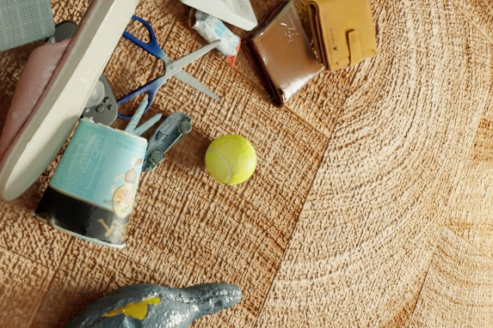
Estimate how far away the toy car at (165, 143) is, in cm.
96.5
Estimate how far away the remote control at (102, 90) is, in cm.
90.1
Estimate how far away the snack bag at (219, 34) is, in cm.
101.4
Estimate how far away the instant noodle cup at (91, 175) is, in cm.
86.2
